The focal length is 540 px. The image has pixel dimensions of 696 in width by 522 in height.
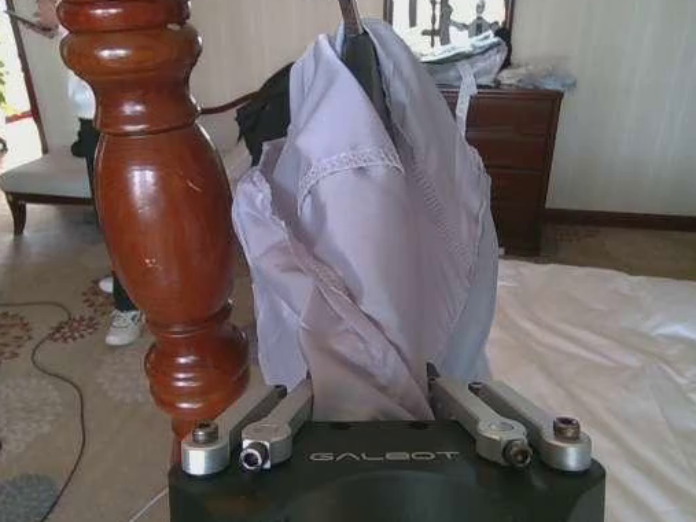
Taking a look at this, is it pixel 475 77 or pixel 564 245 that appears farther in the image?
pixel 564 245

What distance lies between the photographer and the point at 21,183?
10.127 feet

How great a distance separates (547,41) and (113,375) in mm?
2784

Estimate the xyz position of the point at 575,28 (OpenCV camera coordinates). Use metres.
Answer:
(1.255, -1.284, 2.957)

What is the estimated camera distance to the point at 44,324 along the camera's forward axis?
2364 millimetres

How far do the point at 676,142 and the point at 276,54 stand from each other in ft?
7.921

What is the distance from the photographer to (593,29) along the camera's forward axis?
2.945 m

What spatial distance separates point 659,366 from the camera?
113.7 centimetres

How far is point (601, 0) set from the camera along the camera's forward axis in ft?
9.448

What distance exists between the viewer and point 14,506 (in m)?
1.540

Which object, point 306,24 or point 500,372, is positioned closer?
point 500,372

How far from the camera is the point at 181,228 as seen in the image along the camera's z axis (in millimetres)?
314

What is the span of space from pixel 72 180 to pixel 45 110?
0.981 metres

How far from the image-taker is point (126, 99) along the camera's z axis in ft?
0.918

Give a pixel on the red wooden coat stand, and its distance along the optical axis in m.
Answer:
[159, 176], 0.299 m

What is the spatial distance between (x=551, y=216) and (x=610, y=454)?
271.6cm

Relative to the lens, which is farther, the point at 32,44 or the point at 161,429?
the point at 32,44

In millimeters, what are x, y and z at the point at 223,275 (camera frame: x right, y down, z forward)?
(-82, 9, 353)

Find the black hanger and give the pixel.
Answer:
(363, 58)
